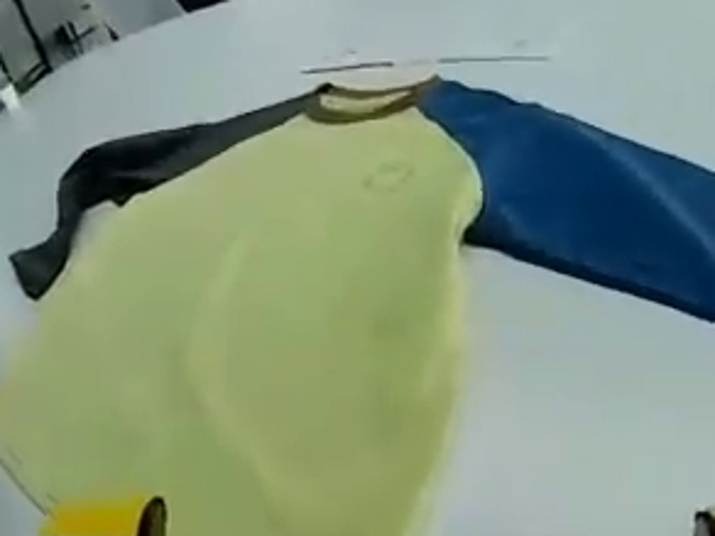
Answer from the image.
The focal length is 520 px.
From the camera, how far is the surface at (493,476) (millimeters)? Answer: 188 mm
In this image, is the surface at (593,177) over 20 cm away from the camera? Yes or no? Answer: Yes
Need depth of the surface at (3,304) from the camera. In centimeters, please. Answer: 42.6 cm
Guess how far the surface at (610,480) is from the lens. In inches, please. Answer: 6.7 in
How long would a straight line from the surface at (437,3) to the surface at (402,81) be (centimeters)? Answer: 27.7 cm
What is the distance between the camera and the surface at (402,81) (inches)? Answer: 18.9 in
